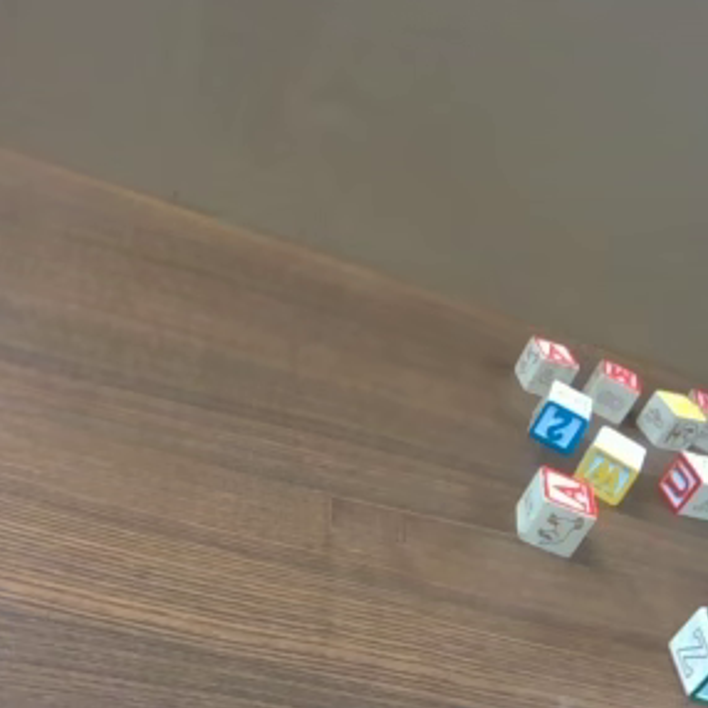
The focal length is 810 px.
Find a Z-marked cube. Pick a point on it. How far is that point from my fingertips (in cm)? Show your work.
Where the fingertips would meet: at (367, 640), depth ≈ 9.5 cm
Z-marked cube: at (555, 511), depth ≈ 40.7 cm
Ahead = object depth − fingertip depth = 40.7 − 9.5 = 31.2 cm
Right of the fingertips ≈ 9.2 cm
Down from the fingertips ≈ 4.5 cm
Straight-line distance = √(ahead² + right² + down²) = √(31.2² + 9.2² + 4.5²) = 32.8 cm
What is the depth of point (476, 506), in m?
0.425
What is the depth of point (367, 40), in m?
0.549
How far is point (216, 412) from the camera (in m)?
0.406
